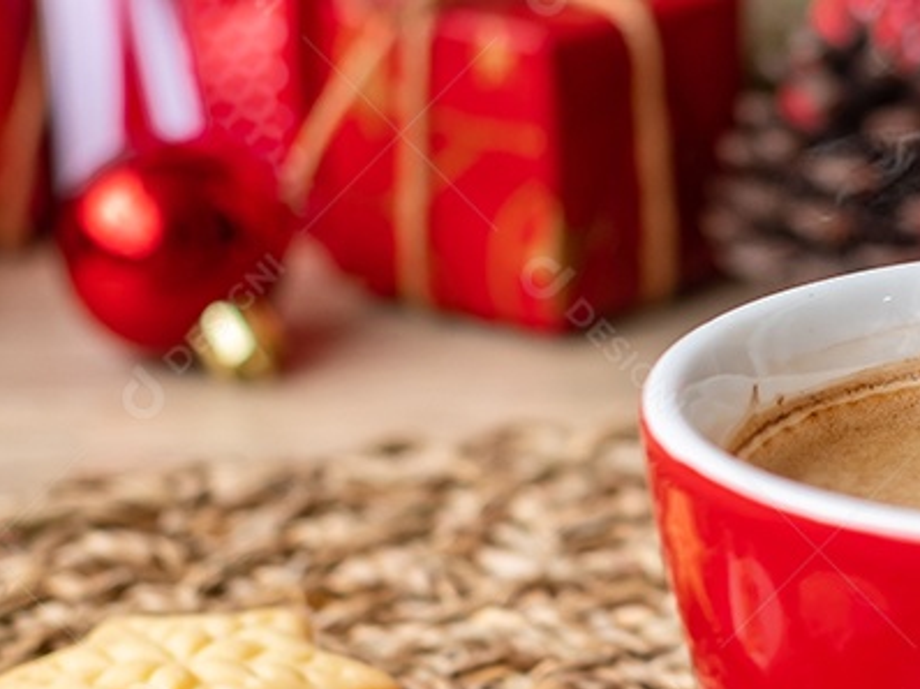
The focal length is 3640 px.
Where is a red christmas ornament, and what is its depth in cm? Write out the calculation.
Pixel: (181, 248)
Opposite edges: (58, 216), (280, 276)
Size in pixels = √((280 - 58)² + (276 - 216)²) = 230 px
Physical size ≈ 4.1 cm
Depth = focal length × physical size / size in pixels = 3640 × 4.1 / 230 = 64.9 cm
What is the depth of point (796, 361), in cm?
41.9
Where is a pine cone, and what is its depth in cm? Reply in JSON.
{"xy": [840, 165], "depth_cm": 69.8}
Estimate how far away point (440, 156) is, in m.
0.676
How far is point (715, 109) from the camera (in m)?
0.704
